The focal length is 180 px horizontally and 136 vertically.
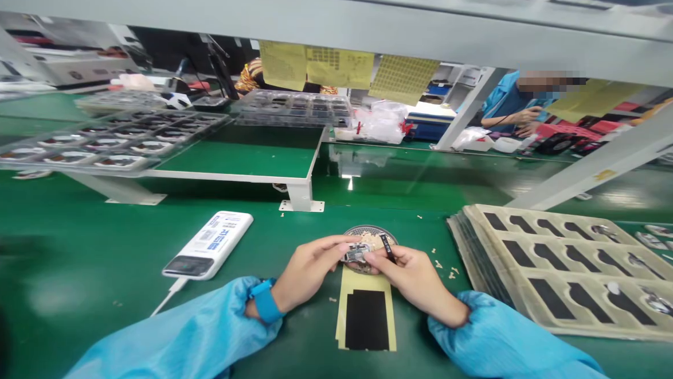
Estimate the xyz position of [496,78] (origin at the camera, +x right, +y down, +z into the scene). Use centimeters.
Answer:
(46.3, -42.6, 45.8)

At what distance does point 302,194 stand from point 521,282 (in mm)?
373

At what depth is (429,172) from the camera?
2.579 feet

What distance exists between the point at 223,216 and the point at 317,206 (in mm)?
188

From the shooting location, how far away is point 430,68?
1.489ft

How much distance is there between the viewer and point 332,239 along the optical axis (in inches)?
10.92

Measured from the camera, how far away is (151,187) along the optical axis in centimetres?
44.9

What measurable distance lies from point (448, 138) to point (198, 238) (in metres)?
0.851

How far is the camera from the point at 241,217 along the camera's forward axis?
0.374m

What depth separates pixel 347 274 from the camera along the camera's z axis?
0.319 meters

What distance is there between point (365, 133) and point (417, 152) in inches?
10.71

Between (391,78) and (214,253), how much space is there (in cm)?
68.9

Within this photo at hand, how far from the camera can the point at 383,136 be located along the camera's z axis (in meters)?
0.699

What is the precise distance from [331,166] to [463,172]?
0.553 meters

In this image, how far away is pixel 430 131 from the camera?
0.750 meters

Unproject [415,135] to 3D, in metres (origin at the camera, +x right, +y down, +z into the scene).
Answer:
(0.345, -0.313, 0.735)

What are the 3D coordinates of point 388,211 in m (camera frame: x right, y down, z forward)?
(0.134, 0.074, 0.447)

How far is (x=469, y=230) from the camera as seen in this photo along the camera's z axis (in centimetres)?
33.2
